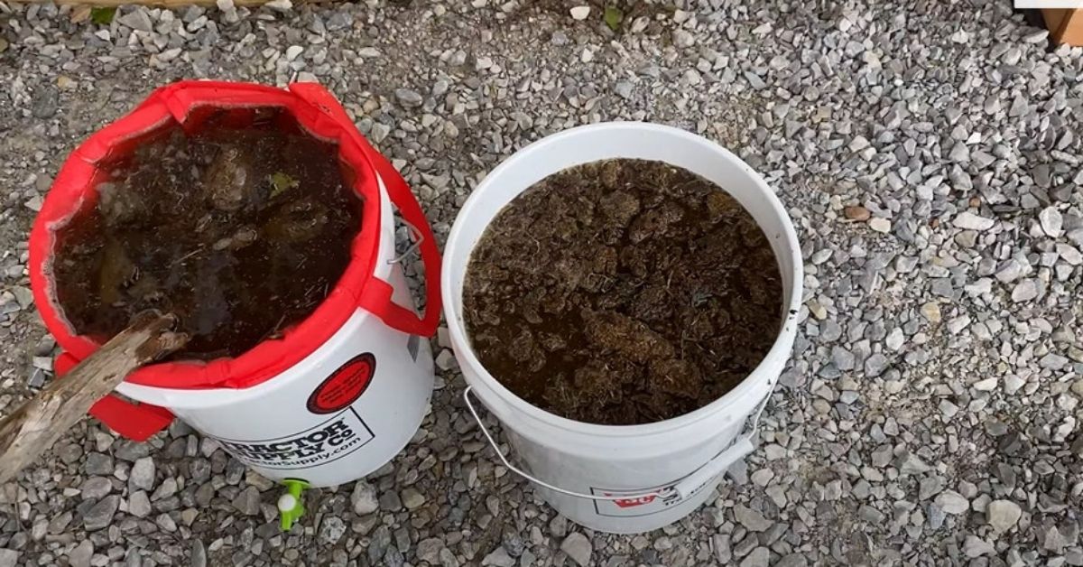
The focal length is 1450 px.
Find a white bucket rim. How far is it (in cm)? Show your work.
Position in the image: (645, 427)
Edges: (440, 291), (798, 297)
Size in the image = sqrt((798 - 440)**2 + (297 - 291)**2) = 358 px
Actual size ~ 29.5 cm
Depth = focal length * actual size / size in the image = 1450 * 29.5 / 358 = 119.5 cm
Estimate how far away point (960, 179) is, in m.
1.633
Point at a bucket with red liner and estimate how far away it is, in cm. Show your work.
Position in the image: (300, 371)
Edges: (115, 124), (394, 452)
Size in the image = sqrt((394 - 115)**2 + (452 - 124)**2) = 431 px
Actual size ~ 38.3 cm
Depth = focal length * actual size / size in the image = 1450 * 38.3 / 431 = 128.9 cm
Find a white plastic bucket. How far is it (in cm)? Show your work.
Position in the image: (633, 451)
Edges: (616, 123), (629, 533)
Size in the image = sqrt((629 - 616)**2 + (533 - 123)**2) = 410 px
Actual size ~ 36.1 cm
Depth = focal length * actual size / size in the image = 1450 * 36.1 / 410 = 127.7 cm
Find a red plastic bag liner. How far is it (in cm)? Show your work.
Position in the image: (292, 339)
Edges: (32, 237), (432, 237)
Size in the image = 432 - 32 = 400 px
Actual size ~ 35.0 cm
Depth = focal length * actual size / size in the image = 1450 * 35.0 / 400 = 126.9 cm
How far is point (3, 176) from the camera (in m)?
1.687
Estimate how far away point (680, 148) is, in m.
1.300
